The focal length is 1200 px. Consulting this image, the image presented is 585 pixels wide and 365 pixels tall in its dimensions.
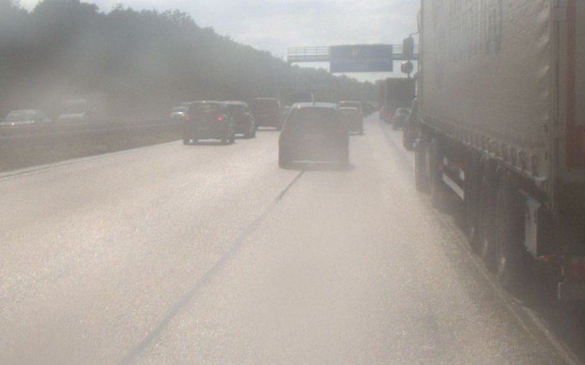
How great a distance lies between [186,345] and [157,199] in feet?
37.5

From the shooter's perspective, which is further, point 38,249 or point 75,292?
point 38,249

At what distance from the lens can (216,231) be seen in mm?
14466

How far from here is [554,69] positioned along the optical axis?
7356 millimetres

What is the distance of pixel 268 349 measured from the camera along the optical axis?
7503 mm

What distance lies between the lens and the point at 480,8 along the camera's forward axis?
7275mm

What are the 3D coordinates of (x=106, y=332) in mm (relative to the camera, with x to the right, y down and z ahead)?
(-1239, 951, 7978)

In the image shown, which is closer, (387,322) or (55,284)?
(387,322)

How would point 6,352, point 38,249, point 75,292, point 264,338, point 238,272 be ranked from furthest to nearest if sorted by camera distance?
1. point 38,249
2. point 238,272
3. point 75,292
4. point 264,338
5. point 6,352

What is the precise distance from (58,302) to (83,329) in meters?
1.32

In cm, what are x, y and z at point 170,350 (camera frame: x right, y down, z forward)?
(-76, 99, 749)

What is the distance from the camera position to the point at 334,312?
9167mm

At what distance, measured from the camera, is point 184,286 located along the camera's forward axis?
10.1 meters

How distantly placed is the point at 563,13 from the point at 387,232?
23.8ft

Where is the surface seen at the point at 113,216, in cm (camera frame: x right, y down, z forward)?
(-250, 45, 1668)

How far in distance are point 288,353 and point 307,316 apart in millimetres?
1323

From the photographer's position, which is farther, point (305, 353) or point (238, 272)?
point (238, 272)

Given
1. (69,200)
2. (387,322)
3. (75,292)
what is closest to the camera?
(387,322)

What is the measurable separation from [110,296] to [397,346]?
284cm

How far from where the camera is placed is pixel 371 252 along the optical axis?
1255 cm

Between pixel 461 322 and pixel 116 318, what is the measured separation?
2496 millimetres

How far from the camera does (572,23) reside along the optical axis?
7381 mm

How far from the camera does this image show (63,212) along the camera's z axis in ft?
55.5
